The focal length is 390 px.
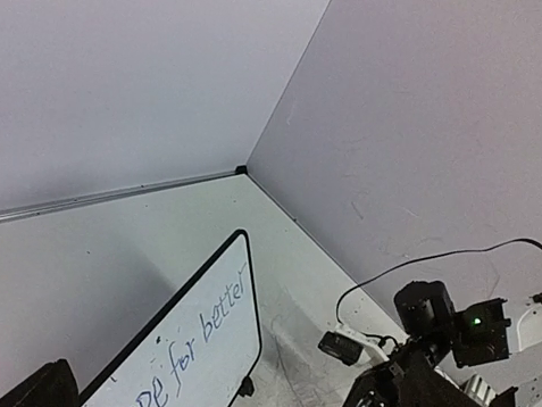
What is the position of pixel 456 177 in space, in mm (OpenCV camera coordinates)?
(354, -46, 682)

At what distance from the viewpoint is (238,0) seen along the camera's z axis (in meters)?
0.604

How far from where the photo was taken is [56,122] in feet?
1.700

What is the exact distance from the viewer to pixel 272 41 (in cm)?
74.2

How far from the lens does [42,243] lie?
52.1 cm

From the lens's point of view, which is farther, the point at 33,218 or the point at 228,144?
the point at 228,144

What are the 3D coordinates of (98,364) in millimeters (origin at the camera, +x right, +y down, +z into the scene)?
(-215, 207, 428)

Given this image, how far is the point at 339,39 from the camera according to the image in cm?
77.4

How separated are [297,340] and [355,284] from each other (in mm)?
238

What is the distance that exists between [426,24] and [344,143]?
0.306 meters

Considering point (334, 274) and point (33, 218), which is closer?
point (33, 218)

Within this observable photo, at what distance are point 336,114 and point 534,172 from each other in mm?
427

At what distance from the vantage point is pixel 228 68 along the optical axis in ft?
2.337

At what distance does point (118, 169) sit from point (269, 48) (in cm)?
39.0

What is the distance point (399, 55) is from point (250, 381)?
0.636 metres

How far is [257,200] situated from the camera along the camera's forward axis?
884 mm

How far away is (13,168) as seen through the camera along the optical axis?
509 mm

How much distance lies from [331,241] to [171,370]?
603mm

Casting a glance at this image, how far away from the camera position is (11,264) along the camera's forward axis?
0.465 m

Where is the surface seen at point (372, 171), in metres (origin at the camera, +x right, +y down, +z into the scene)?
(0.212, -0.066, 0.789)

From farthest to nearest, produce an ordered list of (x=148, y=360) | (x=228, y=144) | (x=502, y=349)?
1. (x=228, y=144)
2. (x=502, y=349)
3. (x=148, y=360)

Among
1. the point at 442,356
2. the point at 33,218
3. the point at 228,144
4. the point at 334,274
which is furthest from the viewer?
the point at 228,144

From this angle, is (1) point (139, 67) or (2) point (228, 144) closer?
(1) point (139, 67)
